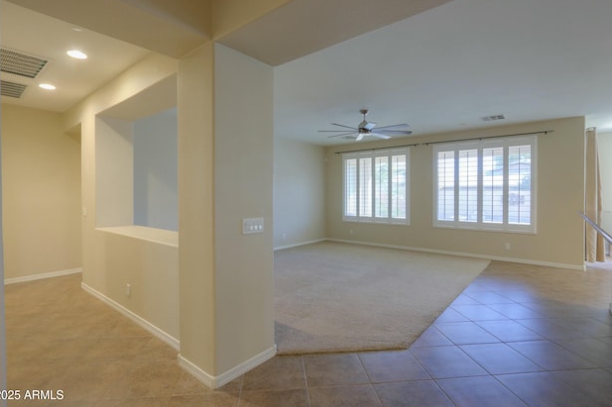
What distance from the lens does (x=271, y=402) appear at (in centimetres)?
196

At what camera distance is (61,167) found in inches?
197

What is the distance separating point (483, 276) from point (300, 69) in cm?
428

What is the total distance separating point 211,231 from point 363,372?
5.14 feet

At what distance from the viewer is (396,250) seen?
7137mm

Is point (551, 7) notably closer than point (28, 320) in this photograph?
Yes

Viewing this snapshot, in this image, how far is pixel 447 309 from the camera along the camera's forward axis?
3500 millimetres

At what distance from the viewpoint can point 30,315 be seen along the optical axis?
133 inches

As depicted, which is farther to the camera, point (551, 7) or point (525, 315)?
point (525, 315)

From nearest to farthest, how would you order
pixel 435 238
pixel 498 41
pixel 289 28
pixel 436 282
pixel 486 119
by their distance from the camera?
pixel 289 28
pixel 498 41
pixel 436 282
pixel 486 119
pixel 435 238

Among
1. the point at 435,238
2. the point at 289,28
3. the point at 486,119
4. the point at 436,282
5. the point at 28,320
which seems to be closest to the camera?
the point at 289,28

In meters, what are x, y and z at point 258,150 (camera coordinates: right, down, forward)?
(-0.37, -0.42, 2.34)

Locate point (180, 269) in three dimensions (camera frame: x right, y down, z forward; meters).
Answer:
(-0.99, 0.52, 2.36)

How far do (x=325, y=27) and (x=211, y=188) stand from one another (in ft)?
4.17

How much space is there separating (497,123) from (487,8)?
4.23 m

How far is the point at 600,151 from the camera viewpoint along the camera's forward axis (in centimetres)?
652

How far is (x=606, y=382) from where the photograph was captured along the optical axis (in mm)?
2102

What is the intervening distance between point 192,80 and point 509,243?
6334 millimetres

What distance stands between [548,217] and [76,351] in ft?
23.5

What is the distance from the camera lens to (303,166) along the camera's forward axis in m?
7.93

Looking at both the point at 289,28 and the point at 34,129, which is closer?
the point at 289,28

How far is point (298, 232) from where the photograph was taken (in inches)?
307

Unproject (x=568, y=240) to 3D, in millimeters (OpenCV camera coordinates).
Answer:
(4716, 659, 5293)
